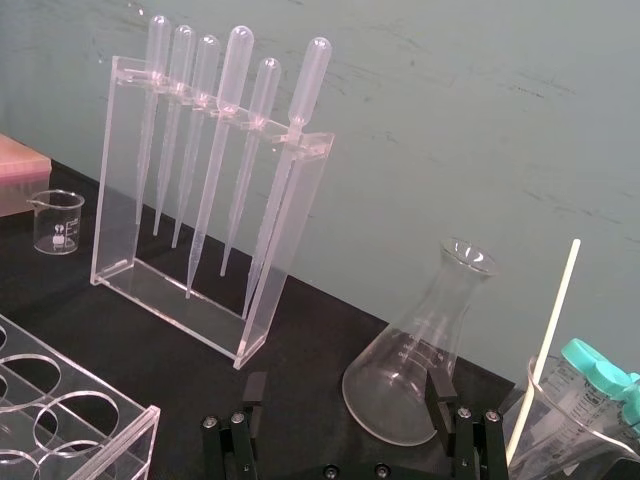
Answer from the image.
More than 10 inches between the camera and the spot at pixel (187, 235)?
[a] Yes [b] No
[a]
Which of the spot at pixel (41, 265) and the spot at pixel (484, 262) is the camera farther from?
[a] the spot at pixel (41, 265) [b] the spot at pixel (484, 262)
[a]
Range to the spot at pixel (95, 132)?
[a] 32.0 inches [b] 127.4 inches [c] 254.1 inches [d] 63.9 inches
[a]
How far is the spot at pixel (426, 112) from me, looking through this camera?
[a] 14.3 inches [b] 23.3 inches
[b]
